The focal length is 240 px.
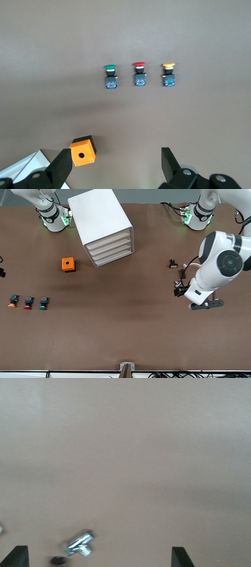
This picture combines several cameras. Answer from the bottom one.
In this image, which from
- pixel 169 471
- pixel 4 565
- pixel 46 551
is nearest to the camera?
pixel 4 565

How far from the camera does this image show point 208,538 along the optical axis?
0.466 m

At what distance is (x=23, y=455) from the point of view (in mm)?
423

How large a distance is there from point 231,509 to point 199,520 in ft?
0.201

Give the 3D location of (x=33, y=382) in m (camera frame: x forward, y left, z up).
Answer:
(0.397, 0.156, 0.150)

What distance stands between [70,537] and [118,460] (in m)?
0.174

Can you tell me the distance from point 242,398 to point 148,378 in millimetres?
160

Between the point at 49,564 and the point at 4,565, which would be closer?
the point at 4,565

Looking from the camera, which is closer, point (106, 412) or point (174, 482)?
point (106, 412)

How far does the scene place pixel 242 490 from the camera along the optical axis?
447 millimetres

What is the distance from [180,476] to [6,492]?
1.042ft

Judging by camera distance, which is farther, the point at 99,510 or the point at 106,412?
the point at 99,510

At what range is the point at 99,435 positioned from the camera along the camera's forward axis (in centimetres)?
41.9

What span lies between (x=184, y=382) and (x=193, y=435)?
90mm

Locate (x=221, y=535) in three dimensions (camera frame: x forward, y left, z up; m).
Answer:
(0.465, -0.180, -0.118)

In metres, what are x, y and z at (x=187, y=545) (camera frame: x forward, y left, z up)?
(0.468, -0.118, -0.138)

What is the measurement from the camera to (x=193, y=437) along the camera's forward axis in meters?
0.424

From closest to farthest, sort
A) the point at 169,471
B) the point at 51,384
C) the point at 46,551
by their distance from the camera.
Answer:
the point at 51,384 → the point at 169,471 → the point at 46,551

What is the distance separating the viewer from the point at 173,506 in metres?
0.451

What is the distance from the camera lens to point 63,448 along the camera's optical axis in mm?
422

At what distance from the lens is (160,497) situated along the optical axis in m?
0.446

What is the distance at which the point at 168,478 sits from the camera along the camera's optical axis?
17.28 inches

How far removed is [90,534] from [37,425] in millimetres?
216
